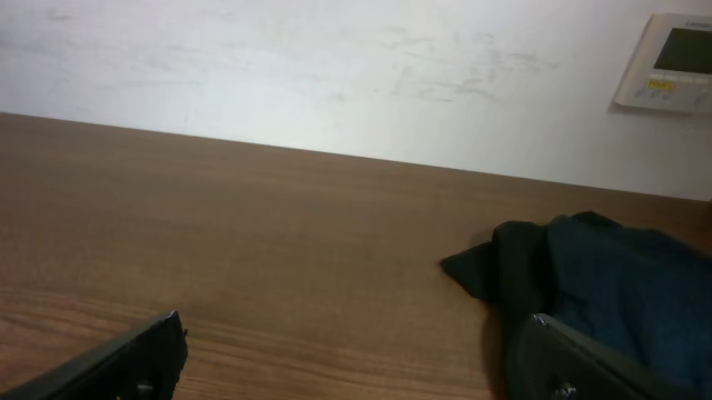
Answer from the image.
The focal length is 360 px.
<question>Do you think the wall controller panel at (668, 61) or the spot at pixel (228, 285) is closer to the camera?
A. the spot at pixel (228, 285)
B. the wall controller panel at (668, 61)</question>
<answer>A</answer>
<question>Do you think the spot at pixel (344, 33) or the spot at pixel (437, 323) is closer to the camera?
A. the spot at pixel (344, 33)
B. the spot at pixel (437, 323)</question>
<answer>B</answer>
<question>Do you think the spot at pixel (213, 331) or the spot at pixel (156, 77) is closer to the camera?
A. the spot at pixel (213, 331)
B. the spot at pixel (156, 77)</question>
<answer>A</answer>
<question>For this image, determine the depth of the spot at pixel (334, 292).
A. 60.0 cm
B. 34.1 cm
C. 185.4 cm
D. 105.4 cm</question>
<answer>B</answer>
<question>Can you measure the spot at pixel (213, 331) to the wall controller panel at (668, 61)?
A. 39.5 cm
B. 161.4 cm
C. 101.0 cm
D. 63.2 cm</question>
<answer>D</answer>
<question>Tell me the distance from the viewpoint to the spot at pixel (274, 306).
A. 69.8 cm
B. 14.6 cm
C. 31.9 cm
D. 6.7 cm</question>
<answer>C</answer>
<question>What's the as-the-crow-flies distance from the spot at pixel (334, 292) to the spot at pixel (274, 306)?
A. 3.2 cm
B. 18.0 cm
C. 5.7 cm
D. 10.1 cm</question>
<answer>C</answer>
